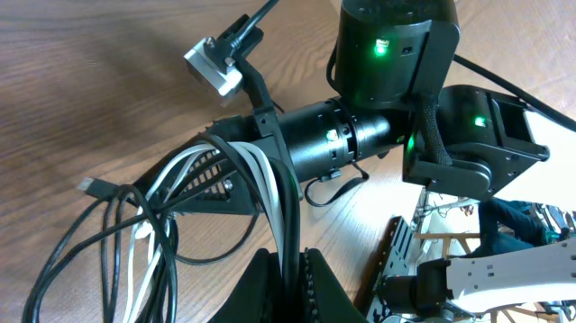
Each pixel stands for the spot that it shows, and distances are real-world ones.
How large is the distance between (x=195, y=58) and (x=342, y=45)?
103 mm

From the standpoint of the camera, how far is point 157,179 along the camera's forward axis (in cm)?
19.3

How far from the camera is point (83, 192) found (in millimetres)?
306

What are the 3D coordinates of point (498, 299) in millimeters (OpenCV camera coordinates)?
(276, 181, 378)

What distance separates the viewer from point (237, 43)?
0.209 metres

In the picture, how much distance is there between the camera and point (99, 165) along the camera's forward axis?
1.067 ft

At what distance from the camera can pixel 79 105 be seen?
13.04 inches

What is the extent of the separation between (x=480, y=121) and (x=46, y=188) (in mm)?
383

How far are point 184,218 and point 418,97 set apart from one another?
0.990 feet

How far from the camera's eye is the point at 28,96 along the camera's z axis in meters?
0.303

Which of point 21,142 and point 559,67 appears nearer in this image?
point 21,142

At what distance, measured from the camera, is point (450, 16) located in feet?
0.538

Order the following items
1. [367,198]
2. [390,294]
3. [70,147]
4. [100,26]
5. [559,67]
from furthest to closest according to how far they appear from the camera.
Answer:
[559,67], [367,198], [390,294], [100,26], [70,147]

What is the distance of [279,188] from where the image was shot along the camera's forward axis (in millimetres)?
90

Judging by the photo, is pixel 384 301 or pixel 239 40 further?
pixel 384 301

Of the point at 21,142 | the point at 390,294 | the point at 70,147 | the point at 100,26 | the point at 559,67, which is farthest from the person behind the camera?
the point at 559,67

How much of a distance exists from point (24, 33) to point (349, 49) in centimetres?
36.3

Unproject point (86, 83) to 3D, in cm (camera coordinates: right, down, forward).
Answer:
(-23.9, -9.3, 34.4)

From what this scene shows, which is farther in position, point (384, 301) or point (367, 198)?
point (367, 198)

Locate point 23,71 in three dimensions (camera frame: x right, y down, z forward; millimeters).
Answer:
(-278, -95, 307)

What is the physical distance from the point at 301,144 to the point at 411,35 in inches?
3.72

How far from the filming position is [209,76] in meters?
0.210

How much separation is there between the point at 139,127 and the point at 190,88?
105mm
